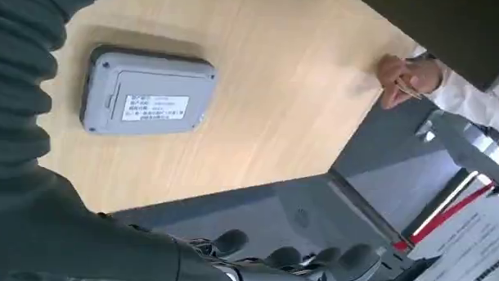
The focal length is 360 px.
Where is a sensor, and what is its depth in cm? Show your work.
Pixel: (147, 89)
Opposite edges: (85, 87), (209, 103)
Span in the image = √((209 − 85)² + (103 − 87)²) = 125 px
Physical span ≈ 12.6 cm
Distance = focal length × physical span / span in the image = 360 × 12.6 / 125 = 36.3 cm
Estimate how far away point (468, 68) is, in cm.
28.4
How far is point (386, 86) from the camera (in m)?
0.609
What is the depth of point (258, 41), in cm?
41.5
